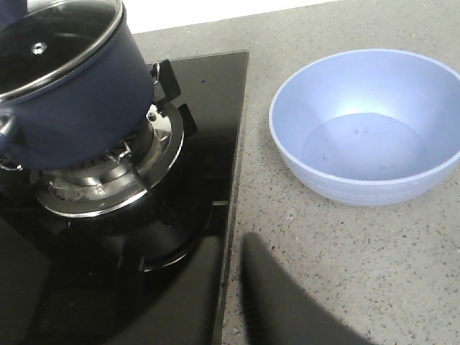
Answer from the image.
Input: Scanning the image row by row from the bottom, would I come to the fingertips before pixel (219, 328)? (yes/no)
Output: No.
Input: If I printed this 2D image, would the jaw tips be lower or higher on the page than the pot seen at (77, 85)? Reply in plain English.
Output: In the 2D image, the jaw tips appear lower than the pot seen at (77, 85).
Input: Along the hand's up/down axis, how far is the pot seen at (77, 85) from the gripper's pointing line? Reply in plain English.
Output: Around 3.4 cm up, I think.
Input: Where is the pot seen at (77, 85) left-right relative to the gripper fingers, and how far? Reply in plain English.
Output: 11.4 cm to the left, more or less.
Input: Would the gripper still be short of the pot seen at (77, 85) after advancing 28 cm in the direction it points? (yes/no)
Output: no
